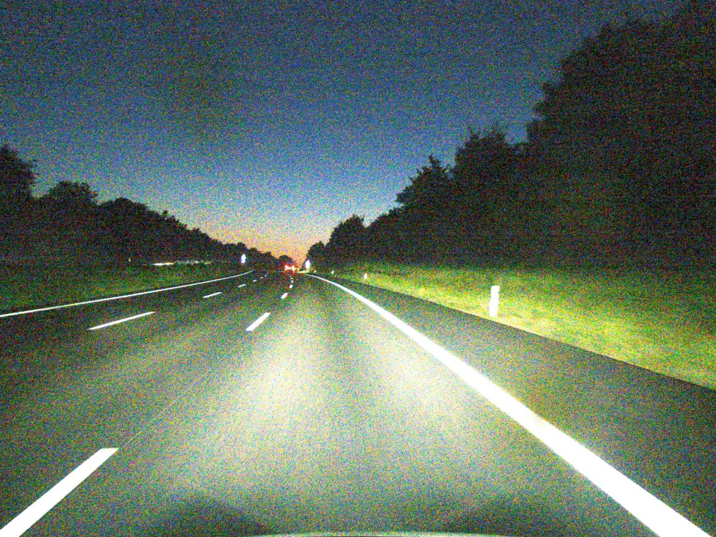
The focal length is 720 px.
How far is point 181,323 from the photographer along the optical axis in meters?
19.3

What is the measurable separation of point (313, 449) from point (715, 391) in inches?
227

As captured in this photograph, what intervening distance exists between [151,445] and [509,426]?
3.40 meters

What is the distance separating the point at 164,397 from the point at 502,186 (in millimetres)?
35937

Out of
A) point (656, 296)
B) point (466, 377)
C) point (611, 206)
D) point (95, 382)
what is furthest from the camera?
point (611, 206)

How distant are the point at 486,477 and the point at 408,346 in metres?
8.69

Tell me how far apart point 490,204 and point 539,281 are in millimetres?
14101

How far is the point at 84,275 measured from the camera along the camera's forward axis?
35502 millimetres

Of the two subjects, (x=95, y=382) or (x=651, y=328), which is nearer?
(x=95, y=382)

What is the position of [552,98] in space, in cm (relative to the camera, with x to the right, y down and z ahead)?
(828, -689, 3073)

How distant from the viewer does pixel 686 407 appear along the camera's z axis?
318 inches

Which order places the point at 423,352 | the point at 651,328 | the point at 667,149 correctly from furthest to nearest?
the point at 667,149, the point at 651,328, the point at 423,352

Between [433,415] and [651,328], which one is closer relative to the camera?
[433,415]

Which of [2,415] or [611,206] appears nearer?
[2,415]

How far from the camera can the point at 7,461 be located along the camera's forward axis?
569 centimetres

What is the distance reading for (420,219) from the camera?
2913 inches

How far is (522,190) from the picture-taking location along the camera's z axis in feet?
122

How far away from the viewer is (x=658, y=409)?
7.96 metres

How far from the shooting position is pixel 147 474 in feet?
17.8

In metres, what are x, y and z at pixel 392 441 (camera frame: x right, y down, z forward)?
(0.31, 1.48, 6.50)

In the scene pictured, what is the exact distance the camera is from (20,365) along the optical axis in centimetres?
1095

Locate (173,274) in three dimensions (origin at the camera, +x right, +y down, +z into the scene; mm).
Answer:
(-15301, 486, 59949)

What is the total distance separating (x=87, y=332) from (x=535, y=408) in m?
11.9
